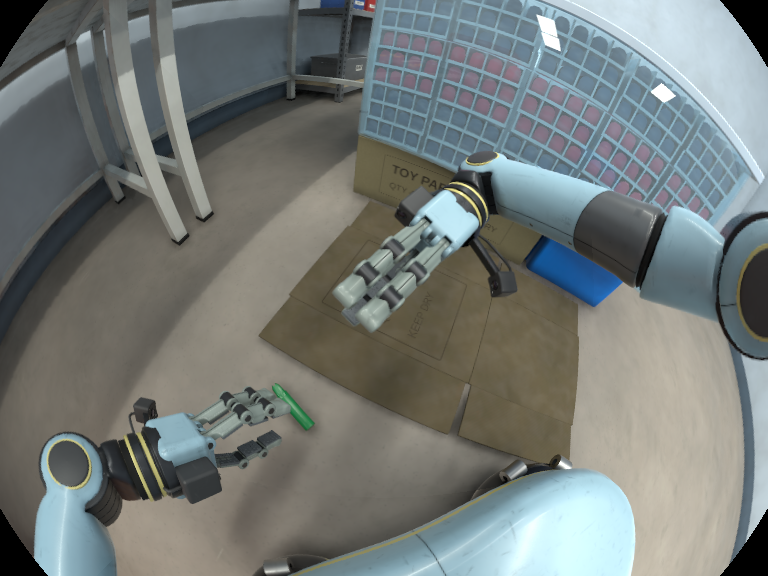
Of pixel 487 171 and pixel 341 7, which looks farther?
pixel 341 7

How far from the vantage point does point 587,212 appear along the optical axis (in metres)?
0.17

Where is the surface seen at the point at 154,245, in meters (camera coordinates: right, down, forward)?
(-0.672, -0.124, 0.571)

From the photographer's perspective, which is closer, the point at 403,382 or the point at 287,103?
the point at 403,382

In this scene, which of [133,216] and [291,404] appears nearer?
[291,404]

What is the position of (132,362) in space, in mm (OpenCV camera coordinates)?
(-558, 165, 387)

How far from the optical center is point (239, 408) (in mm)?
210

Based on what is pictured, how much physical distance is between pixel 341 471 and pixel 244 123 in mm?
1522

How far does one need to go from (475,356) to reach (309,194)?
65.0 cm

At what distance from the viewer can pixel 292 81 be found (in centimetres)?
123.9

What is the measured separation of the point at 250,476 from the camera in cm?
33.6

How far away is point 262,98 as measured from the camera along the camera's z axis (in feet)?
4.05

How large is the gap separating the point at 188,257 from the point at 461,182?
0.67 m

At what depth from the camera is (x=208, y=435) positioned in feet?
0.57

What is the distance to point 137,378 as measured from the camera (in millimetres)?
373

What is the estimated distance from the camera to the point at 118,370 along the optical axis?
366mm

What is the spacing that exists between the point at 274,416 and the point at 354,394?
23.3cm

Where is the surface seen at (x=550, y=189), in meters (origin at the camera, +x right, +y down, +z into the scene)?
(0.152, -0.090, 0.200)

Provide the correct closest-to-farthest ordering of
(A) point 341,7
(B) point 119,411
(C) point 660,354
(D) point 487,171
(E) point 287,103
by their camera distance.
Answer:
(D) point 487,171, (B) point 119,411, (C) point 660,354, (A) point 341,7, (E) point 287,103

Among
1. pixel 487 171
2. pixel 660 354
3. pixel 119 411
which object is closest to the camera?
pixel 487 171

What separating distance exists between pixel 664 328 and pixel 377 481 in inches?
51.52

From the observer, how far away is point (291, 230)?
668mm

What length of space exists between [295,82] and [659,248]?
6.497ft
